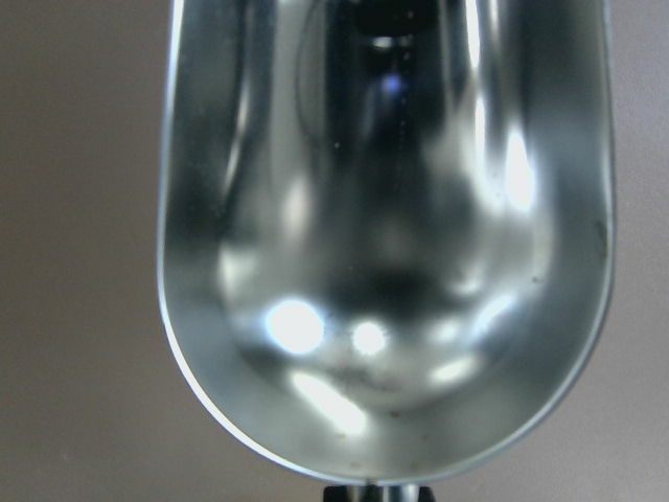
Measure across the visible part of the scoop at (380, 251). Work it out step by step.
Actual size ~ 10.1 cm
Endpoints: (158, 251), (612, 251)
Size in the image = 612 - 158 = 454 px
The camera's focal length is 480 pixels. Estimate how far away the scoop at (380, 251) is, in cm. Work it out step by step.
Depth = focal length * actual size / size in the image = 480 * 10.1 / 454 = 10.7 cm
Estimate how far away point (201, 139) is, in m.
0.104
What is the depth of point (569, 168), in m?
0.114
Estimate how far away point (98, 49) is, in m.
0.177
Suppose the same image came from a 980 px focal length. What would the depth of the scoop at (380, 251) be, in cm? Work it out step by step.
Depth = focal length * actual size / size in the image = 980 * 10.1 / 454 = 21.8 cm
